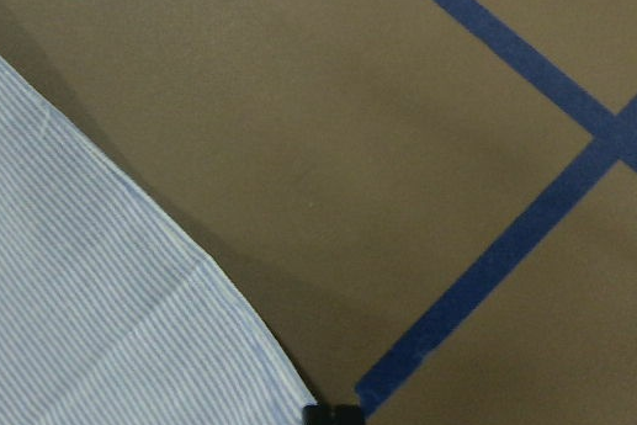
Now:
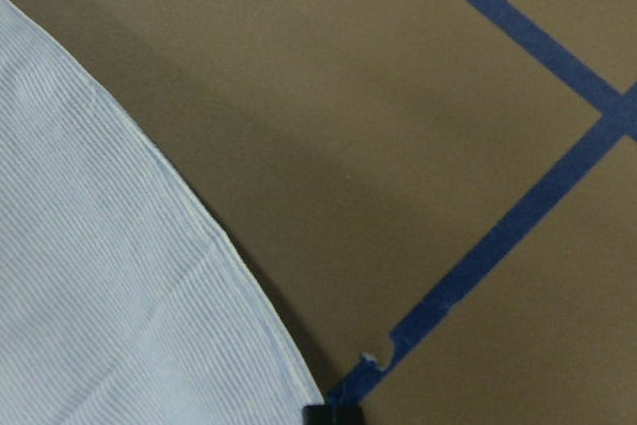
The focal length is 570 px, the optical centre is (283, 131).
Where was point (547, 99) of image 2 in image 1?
[533, 118]
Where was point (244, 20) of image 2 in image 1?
[199, 26]
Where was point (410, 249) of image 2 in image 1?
[381, 287]
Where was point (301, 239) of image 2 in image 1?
[256, 275]
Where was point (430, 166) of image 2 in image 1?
[403, 193]
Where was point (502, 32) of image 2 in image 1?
[483, 44]
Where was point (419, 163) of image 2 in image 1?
[391, 188]
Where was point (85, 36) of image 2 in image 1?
[20, 41]
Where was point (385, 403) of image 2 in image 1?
out of view
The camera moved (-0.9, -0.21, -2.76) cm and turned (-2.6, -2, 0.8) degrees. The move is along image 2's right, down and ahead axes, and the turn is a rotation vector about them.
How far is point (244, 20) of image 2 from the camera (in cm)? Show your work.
Same point in image 1: (199, 26)
Lens distortion: small
With the camera's turn undone = (199, 26) rotated by (2.6, 2, -0.8) degrees = (217, 1)
Parallax in x = 217 - 244 = -27 px
Pixels from centre = 217 - 283 = -66 px
Depth = (focal length × move right - pixels from centre × move ahead) / parallax = (570 × (-0.9) - (-66) × (-2.76)) / (-27) = (-513 - 182.16) / (-27) = -695.16 / (-27) = 25.7 cm
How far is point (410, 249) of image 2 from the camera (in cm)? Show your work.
Same point in image 1: (381, 287)
Lens distortion: small
With the camera's turn undone = (381, 287) rotated by (2.6, 2, -0.8) degrees = (402, 259)
Parallax in y = 259 - 249 = 10 px
Pixels from centre = 259 - 131 = 128 px
Depth = (focal length × move down - pixels from centre × move ahead) / parallax = (570 × (-0.21) - 128 × (-2.76)) / 10 = (-119.7 - (-353.28)) / 10 = 233.58 / 10 = 23.4 cm
